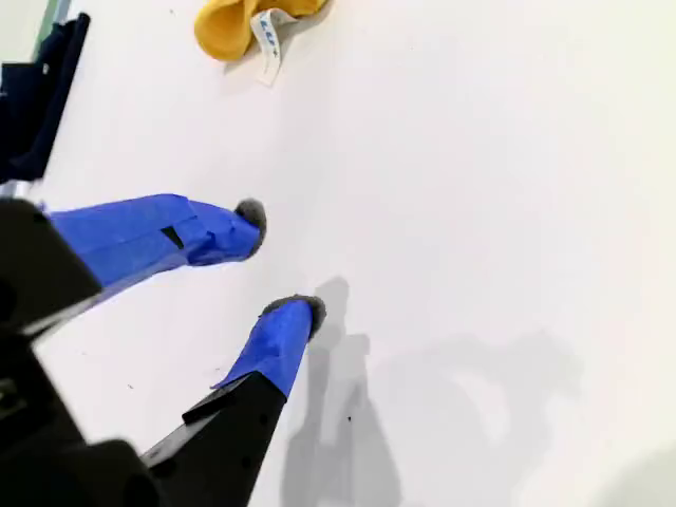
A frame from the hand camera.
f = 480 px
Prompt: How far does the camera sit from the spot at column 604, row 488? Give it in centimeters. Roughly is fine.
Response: ~10 centimeters

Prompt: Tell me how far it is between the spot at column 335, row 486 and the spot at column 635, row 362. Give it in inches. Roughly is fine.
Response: ~4 inches

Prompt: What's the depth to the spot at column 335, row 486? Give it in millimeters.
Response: ~149 millimeters

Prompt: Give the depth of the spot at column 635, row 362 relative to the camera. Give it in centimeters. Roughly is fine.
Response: ~10 centimeters

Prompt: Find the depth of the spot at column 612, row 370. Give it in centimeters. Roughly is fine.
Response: ~10 centimeters

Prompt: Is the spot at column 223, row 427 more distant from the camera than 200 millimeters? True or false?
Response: False

